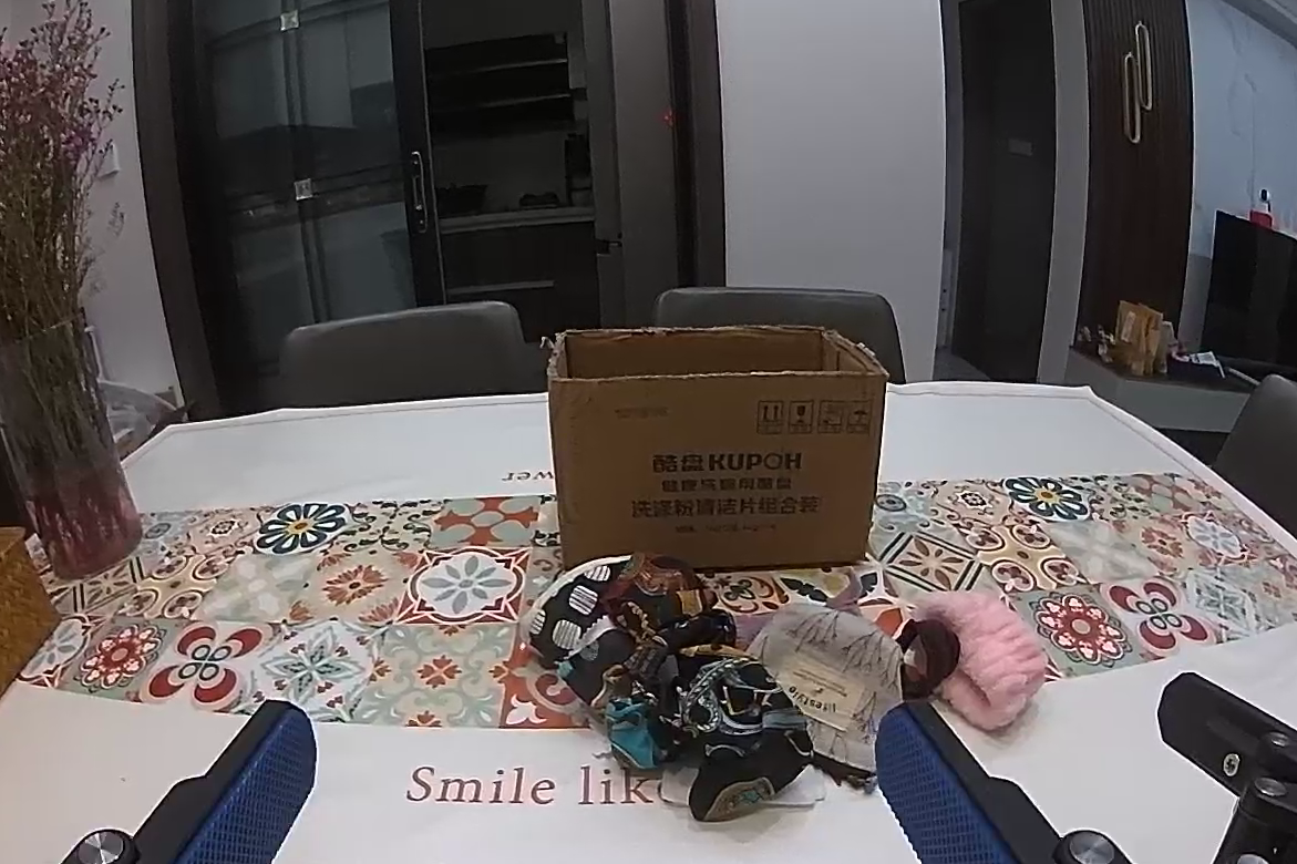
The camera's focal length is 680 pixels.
Does the width of the cardboard box at (703, 446) exceed 40 cm?
No.

how far away is the label at (821, 691) from the camera in this shot
No need to be exact.
35 cm.

